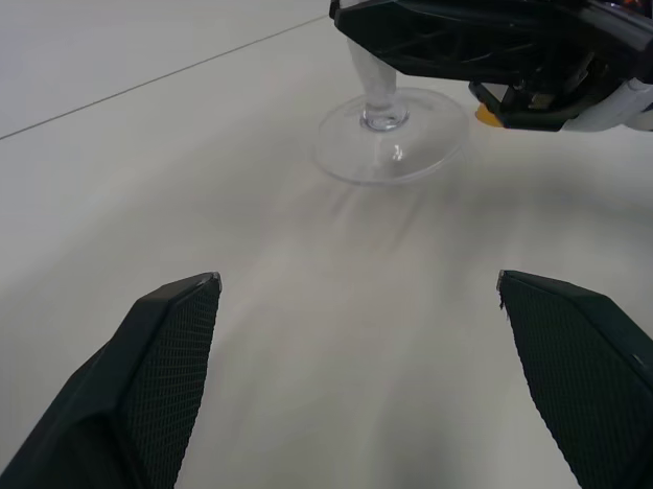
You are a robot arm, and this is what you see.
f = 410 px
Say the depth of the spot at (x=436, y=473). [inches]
About 5.9 in from the camera.
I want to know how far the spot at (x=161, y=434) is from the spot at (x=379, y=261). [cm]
Close to 17.0 cm.
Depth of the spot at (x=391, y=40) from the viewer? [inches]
It's 5.2 in away.
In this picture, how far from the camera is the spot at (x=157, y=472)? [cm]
That's 6.5 cm.
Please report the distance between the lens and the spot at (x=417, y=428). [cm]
Its depth is about 16.2 cm.
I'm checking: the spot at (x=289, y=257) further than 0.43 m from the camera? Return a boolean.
false
